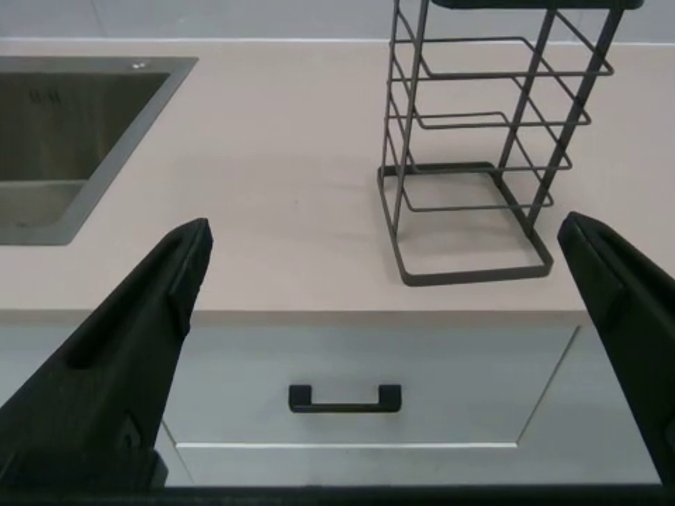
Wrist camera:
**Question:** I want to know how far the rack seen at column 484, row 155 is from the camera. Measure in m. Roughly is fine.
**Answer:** 0.48 m

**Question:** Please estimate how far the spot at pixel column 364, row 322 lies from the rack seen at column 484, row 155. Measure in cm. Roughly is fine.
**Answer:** 26 cm

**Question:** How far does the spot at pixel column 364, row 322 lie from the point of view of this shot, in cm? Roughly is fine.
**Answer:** 33 cm

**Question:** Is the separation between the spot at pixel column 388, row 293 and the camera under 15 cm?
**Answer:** Nope

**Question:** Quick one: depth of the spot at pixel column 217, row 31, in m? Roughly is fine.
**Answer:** 0.76 m

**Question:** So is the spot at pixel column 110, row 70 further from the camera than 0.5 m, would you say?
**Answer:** Yep

